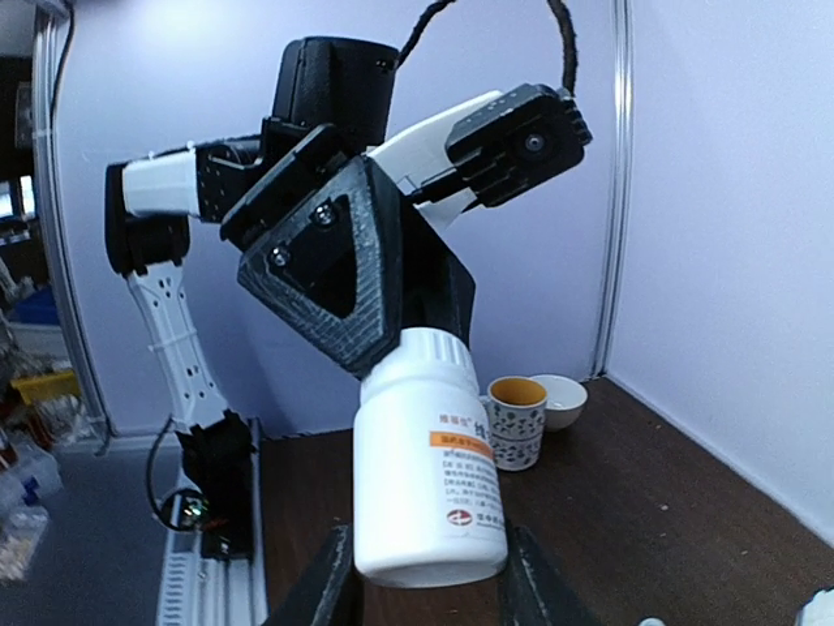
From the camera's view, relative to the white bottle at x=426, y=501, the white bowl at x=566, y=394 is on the right.
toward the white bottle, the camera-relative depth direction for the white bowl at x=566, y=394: closer
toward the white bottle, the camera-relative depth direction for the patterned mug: closer
